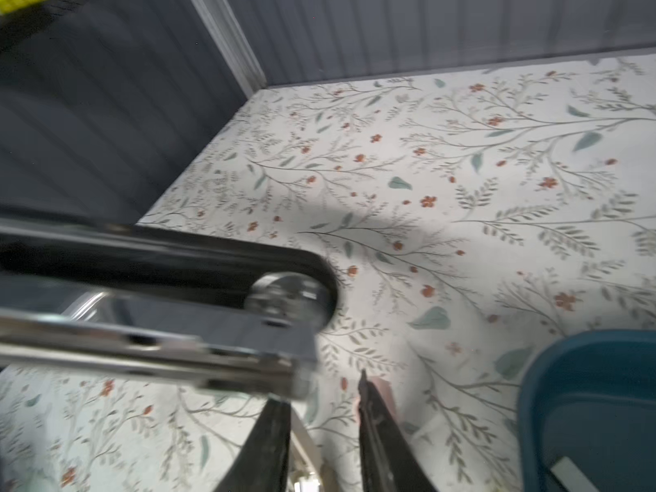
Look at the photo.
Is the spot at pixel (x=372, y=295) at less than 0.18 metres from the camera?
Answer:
No
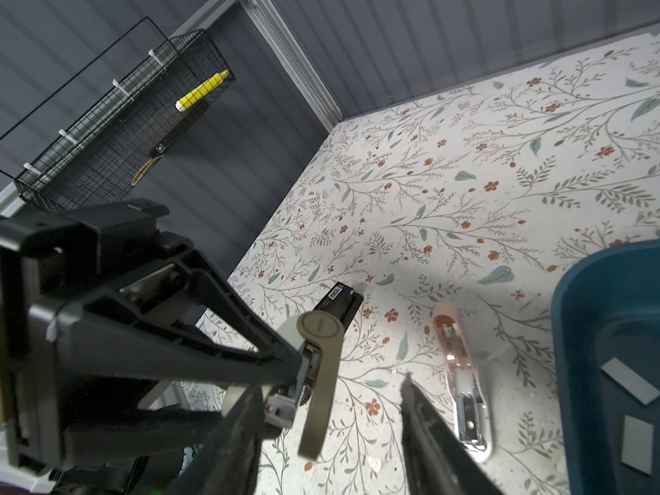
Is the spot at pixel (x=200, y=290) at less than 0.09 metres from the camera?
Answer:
No
